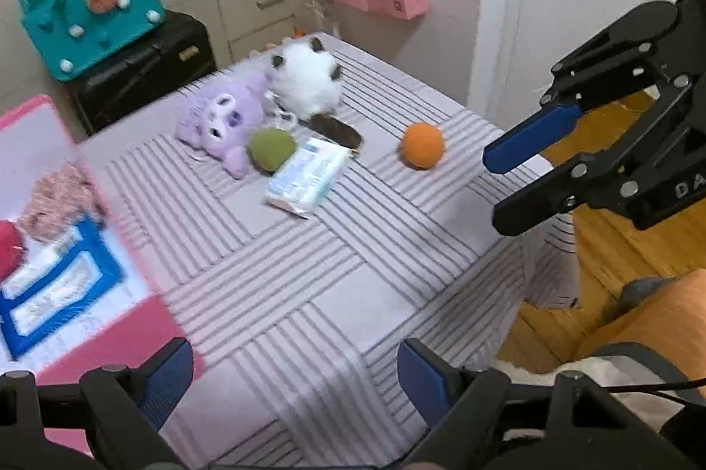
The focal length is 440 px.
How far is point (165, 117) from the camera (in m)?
0.497
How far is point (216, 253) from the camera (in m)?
0.367
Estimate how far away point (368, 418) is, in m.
0.286
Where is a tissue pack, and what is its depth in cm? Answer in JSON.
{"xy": [308, 173], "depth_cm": 38.0}
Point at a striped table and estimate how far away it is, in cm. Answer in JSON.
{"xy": [334, 292], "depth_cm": 33.2}
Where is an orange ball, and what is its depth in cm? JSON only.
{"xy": [423, 145], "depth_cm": 38.1}
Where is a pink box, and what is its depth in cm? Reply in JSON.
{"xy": [132, 339], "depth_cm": 22.3}
